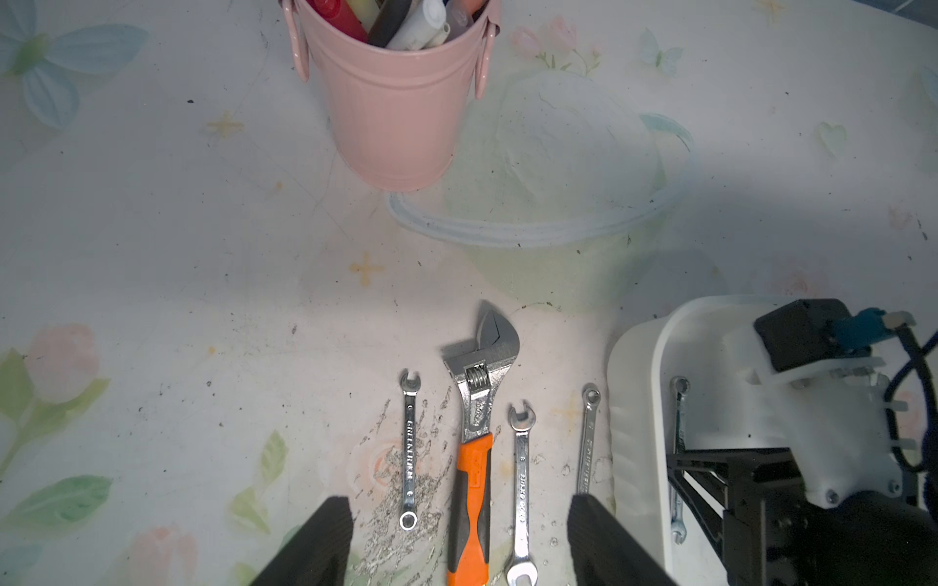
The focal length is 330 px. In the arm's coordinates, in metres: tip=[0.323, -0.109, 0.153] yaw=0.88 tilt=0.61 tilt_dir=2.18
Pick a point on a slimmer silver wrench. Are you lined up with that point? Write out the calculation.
Slimmer silver wrench: pixel (408, 385)
Going straight down, the gripper lands at: (420, 413)
Gap right in the picture ≈ -0.009 m
Gap up in the picture ≈ 0.019 m
Picture right, in the arm's axes = (cos(yaw), sin(yaw)) = (cos(0.88), sin(0.88)) = (0.637, 0.771)
Picture up, in the arm's axes = (-sin(yaw), cos(yaw)) = (-0.771, 0.637)
Move = gap right × picture right + gap up × picture up = -0.009 × (0.637, 0.771) + 0.019 × (-0.771, 0.637) = (-0.020, 0.005) m
Target = tip + move = (0.323, -0.109) + (-0.020, 0.005) = (0.303, -0.104) m
Length of the move = √((-0.020)² + 0.005²) = 0.021 m
Lined up (within 0.02 m)? 0.021 ≥ 0.02, so no
